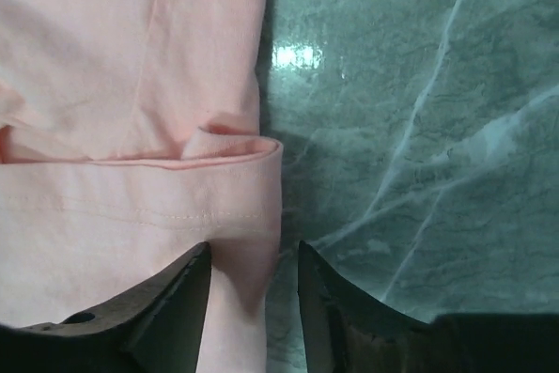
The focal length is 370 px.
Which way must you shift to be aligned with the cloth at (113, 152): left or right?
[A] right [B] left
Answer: [B]
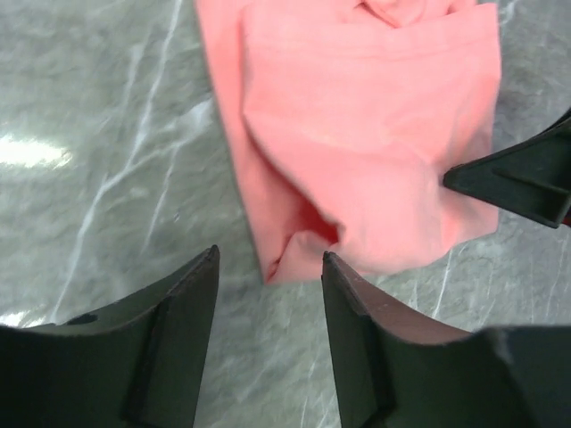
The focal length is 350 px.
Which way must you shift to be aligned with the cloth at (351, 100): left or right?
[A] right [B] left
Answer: [A]
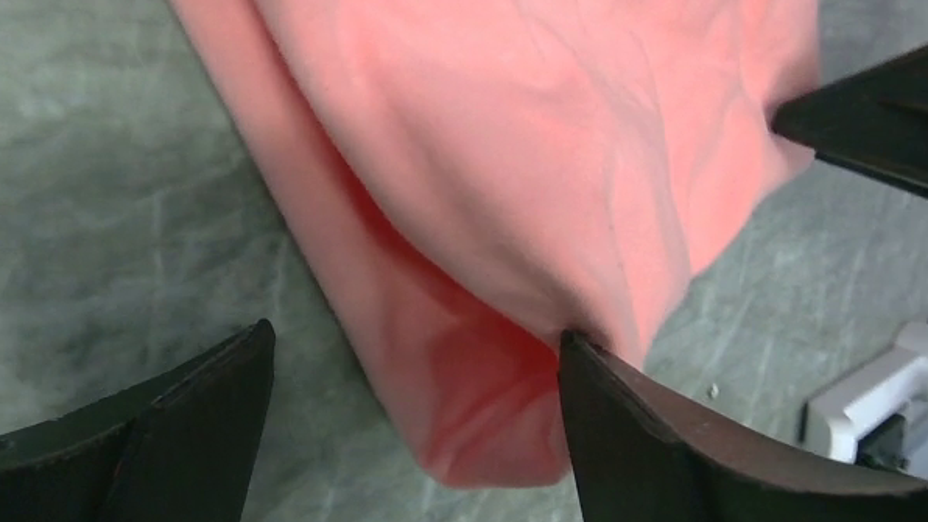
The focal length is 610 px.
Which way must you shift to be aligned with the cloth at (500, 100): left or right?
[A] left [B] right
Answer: [B]
